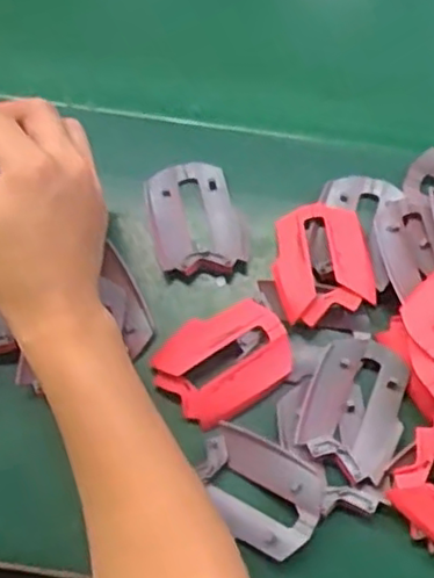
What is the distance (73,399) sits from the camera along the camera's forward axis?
1.317ft

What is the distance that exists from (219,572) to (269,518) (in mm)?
59

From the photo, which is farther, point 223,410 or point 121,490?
point 223,410

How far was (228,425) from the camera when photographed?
1.475 ft

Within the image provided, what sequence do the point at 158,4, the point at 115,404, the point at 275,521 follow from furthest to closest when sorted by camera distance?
the point at 158,4 > the point at 275,521 > the point at 115,404

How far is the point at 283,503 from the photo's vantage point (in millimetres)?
440

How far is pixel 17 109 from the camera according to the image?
16.35 inches

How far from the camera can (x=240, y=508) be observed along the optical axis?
442 millimetres

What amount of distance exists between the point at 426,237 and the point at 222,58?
56.2cm

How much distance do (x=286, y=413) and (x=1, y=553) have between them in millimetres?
179

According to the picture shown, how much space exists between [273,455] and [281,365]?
0.181 ft

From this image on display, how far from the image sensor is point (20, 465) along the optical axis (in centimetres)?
45.6

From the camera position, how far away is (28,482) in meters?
0.45

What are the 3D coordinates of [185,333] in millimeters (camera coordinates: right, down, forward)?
(-19, 27, 461)

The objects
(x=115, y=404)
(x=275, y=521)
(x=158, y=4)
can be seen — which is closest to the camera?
(x=115, y=404)

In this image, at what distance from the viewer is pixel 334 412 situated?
45.5 cm

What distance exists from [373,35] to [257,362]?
24.64 inches

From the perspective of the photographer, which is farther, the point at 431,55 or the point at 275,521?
the point at 431,55

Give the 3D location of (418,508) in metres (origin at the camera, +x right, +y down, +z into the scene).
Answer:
(0.113, 0.123, 0.422)

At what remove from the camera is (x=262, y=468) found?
1.449ft

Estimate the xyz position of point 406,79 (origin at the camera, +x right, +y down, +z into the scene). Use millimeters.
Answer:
(245, -270, 970)

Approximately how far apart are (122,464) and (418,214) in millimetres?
241

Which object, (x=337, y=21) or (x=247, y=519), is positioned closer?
(x=247, y=519)
